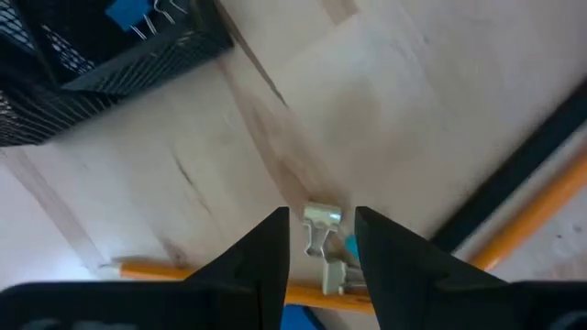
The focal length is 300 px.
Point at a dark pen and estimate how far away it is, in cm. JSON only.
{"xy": [523, 170], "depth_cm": 11.5}
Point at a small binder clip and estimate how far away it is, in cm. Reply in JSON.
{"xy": [323, 240], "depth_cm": 13.3}
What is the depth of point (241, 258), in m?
0.07
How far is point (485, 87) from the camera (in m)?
0.12
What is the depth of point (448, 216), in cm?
12.4
